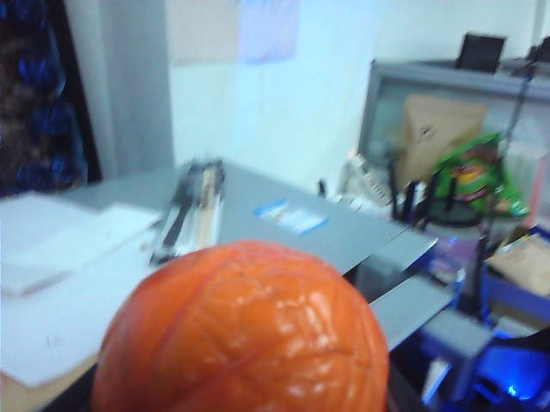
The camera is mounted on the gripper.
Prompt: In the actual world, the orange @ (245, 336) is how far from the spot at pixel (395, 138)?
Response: 120.7 centimeters

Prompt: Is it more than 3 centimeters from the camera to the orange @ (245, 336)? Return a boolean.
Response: true

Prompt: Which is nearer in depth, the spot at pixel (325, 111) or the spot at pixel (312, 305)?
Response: the spot at pixel (312, 305)

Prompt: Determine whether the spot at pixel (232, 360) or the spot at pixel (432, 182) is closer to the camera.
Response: the spot at pixel (232, 360)

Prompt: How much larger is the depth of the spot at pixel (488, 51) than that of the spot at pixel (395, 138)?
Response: 21.9 centimeters

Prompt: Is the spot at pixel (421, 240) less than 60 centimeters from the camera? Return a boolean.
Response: true

